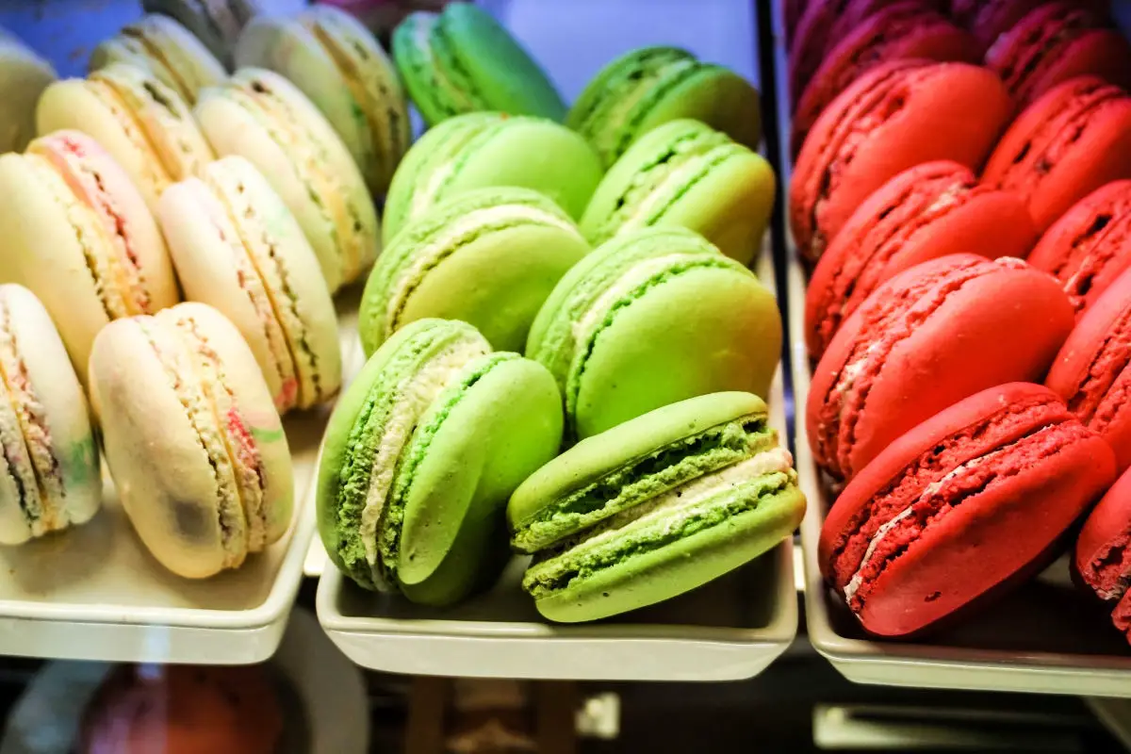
Question: How far is the macaron @ 654,508 from me, looking through this camera? No need to be exact.
Answer: 238 mm

Question: Measure the cream colored macaron @ 192,438 for me, longest side. No need to be exact.
Answer: 42 mm

Question: Please estimate the real-world length of the red macaron @ 961,508, taking its longest visible dimension. No need to be exact.
Answer: 44 mm

